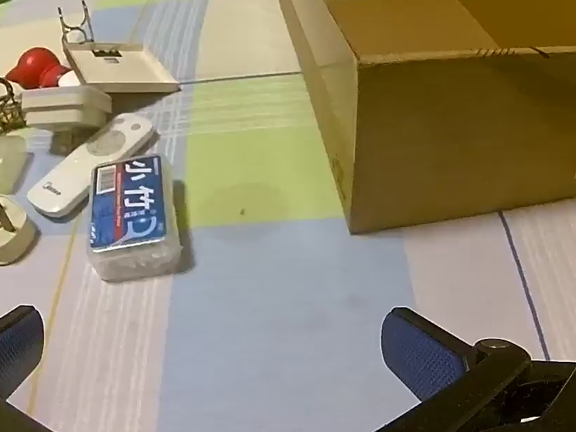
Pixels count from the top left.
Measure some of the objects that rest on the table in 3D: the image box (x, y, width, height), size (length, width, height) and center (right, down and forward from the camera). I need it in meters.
1. clear plastic container: [88, 154, 94, 129]; [0.079, 0.055, 0.030]; [-0.097, 0.004, 0.329] m

